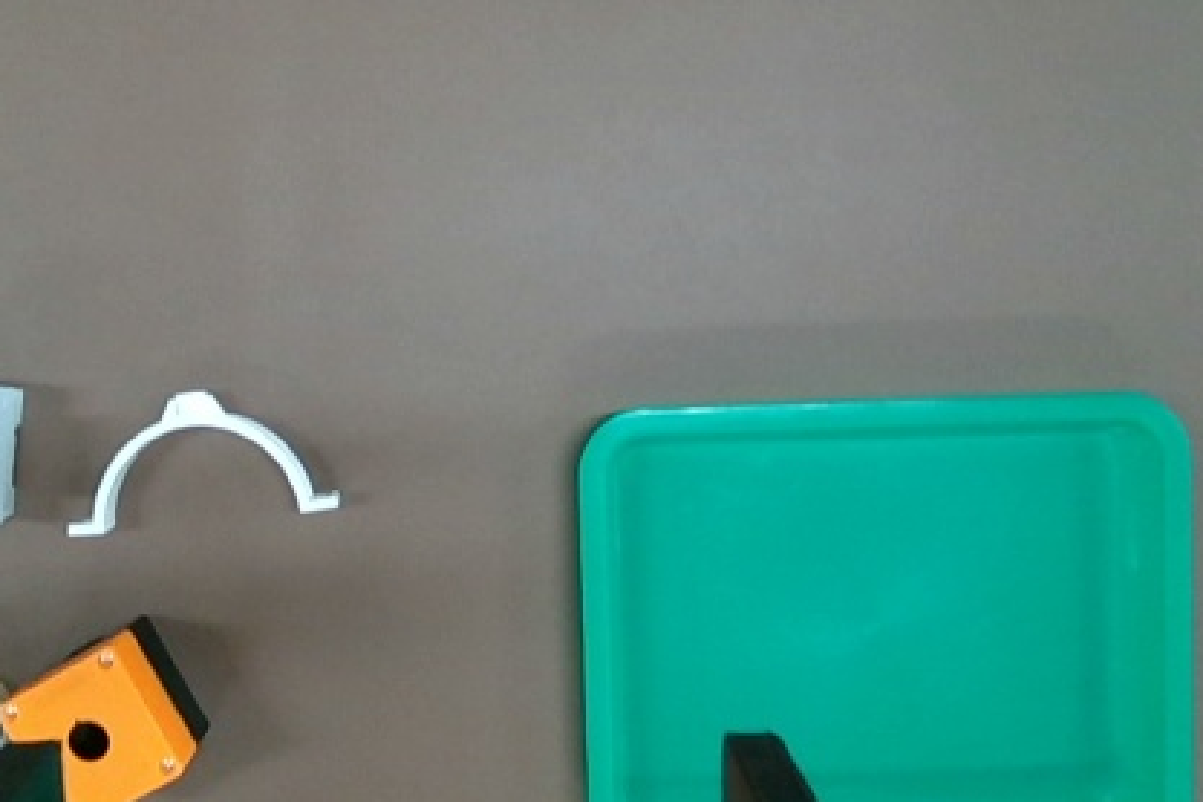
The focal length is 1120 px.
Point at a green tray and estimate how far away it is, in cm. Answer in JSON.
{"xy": [927, 589], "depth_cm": 63.3}
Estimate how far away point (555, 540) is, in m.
0.638
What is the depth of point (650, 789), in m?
0.640
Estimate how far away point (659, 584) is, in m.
0.636
